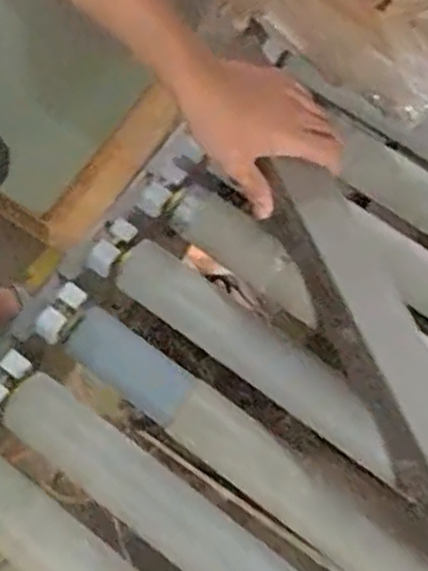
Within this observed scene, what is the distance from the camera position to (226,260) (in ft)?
2.087

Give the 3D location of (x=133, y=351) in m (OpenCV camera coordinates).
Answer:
(-0.069, 0.053, 0.571)

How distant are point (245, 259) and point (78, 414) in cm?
20.4

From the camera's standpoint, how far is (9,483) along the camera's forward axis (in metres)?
0.520

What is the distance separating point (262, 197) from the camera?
2.019 feet

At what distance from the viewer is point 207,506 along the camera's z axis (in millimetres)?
537

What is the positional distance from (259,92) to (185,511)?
0.338m

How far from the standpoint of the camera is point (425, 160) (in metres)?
0.710

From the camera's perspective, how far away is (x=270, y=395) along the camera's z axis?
60.1 centimetres

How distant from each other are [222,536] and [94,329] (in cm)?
18.3

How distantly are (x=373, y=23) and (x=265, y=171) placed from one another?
142 millimetres

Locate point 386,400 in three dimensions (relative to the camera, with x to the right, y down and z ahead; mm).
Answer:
(125, 84, 559)

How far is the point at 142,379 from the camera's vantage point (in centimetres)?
56.7

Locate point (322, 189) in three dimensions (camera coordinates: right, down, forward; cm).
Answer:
(8.8, -8.2, 59.7)

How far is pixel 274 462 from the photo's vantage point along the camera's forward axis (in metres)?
0.561

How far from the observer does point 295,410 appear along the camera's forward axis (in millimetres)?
594

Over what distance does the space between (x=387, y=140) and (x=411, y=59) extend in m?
0.180
